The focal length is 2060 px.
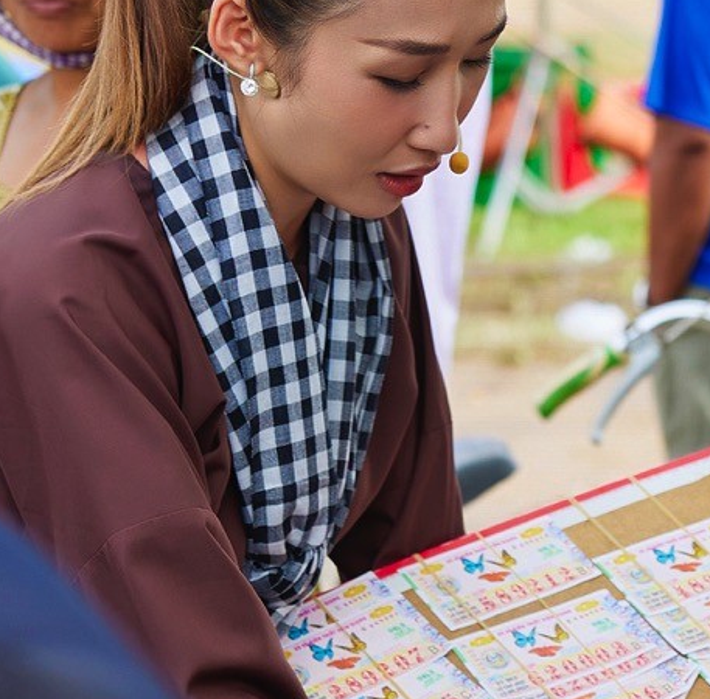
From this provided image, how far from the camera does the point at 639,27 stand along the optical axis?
16.2m

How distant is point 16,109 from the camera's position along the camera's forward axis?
3.09m

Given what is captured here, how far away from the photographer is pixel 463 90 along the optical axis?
1.93 metres

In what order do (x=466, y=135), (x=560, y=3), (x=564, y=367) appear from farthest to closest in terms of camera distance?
(x=560, y=3) → (x=564, y=367) → (x=466, y=135)

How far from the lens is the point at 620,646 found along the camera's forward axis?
6.71ft

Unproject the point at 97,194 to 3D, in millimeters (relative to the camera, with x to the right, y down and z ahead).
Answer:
(-229, -137, 1860)

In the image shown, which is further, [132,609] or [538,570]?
[538,570]

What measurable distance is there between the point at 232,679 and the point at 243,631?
43 millimetres

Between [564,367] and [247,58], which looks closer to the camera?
[247,58]

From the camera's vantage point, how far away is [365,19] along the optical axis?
1832 millimetres

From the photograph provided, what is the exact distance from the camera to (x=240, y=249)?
6.21 feet

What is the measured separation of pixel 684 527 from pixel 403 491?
0.30m

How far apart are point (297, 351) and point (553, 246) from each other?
8403mm

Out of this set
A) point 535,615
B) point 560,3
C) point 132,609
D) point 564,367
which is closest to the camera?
point 132,609

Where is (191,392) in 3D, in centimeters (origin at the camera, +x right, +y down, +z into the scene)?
(-15, 4, 186)

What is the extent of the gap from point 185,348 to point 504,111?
29.9 feet

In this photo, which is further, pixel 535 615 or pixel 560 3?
pixel 560 3

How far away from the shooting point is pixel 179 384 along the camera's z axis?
6.09 ft

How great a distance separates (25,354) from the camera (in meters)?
1.78

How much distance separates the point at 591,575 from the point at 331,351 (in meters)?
0.36

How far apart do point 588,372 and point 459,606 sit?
1.66m

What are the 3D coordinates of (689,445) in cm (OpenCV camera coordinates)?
(73, 21, 448)

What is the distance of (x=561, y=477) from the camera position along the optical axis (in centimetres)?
737
